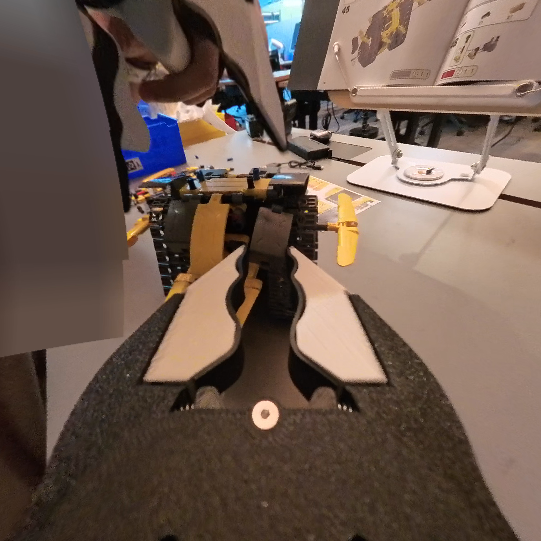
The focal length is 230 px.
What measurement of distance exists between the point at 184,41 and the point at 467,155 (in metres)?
0.559

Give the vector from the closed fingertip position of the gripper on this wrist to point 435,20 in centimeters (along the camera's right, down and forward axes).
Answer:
(19.1, -27.4, 11.0)

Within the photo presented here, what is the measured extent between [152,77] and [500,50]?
0.333 meters

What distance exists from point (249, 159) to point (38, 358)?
0.574m

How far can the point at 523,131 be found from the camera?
2525 mm

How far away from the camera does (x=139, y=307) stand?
0.261m

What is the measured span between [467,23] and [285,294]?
349mm

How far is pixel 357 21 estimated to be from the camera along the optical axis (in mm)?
328

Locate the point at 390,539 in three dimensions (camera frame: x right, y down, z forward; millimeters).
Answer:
(19, 43, 37)

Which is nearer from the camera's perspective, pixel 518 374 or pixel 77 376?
pixel 518 374

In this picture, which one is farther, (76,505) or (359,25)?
(359,25)

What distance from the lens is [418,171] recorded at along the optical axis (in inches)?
16.09

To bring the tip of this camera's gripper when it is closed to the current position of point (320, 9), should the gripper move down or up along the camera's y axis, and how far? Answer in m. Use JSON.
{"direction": "up", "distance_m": 0.408}

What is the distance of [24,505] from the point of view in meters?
0.145

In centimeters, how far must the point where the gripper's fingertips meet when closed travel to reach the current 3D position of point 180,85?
14.2

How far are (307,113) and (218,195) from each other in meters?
2.889

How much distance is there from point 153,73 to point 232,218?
0.140 m

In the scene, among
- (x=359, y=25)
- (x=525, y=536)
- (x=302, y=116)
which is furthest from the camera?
(x=302, y=116)

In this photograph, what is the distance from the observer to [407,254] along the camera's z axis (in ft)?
0.903

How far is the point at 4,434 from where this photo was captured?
6.29 inches

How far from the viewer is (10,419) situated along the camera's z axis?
0.166m

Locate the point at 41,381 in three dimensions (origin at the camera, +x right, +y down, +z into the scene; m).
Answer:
(-0.217, 0.105, 0.215)

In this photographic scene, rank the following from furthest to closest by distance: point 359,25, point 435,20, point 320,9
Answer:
1. point 320,9
2. point 359,25
3. point 435,20

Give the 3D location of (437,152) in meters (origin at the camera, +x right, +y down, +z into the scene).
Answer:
(0.364, -0.258, 0.495)

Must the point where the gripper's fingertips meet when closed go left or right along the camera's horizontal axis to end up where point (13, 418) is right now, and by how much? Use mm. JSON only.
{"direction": "left", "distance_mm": 190}

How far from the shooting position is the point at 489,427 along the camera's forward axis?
5.83 inches

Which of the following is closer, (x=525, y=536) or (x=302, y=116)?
(x=525, y=536)
